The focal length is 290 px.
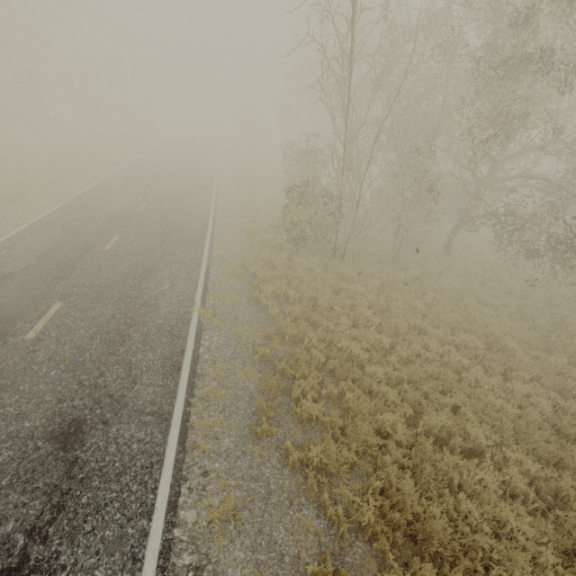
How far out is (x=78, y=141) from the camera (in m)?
28.2

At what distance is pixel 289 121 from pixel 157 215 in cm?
2940

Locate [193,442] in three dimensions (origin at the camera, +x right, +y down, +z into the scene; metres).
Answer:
(-1.84, 2.99, 5.58)

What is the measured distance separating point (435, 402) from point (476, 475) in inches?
77.6

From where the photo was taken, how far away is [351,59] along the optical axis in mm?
8398

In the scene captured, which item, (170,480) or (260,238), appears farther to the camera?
(260,238)

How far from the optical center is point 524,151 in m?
13.4

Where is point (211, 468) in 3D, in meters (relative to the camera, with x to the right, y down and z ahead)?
(-1.41, 3.30, 5.27)

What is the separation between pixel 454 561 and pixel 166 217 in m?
15.8

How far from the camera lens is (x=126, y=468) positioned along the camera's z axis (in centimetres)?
488

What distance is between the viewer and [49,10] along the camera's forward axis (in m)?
32.5

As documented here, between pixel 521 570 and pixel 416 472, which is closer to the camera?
pixel 521 570

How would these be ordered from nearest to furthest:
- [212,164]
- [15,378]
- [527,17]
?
[15,378], [527,17], [212,164]

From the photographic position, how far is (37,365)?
6199 mm

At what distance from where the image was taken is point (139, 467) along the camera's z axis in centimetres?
493

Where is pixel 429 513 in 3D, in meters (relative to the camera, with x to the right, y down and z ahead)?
(2.41, 3.83, 4.89)

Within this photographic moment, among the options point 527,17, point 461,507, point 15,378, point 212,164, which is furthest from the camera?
point 212,164

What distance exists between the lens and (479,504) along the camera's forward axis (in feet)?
17.1

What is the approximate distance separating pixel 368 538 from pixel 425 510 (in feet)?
4.73

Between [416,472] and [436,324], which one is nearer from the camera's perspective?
[416,472]

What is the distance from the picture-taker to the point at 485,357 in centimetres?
938

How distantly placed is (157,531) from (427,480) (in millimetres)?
4820

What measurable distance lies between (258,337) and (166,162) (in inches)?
967
